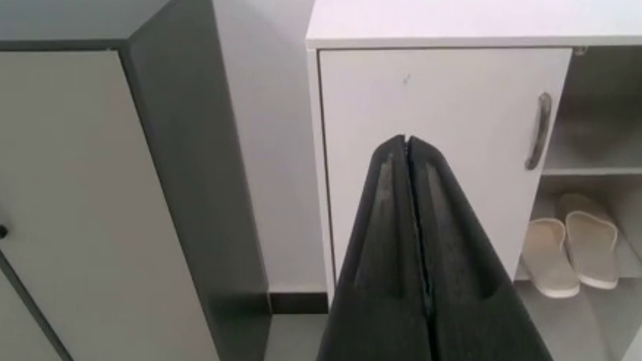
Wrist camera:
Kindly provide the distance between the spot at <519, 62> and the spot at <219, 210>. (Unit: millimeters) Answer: 467
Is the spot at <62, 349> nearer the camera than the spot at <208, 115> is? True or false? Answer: False
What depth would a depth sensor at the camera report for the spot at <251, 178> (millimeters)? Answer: 889
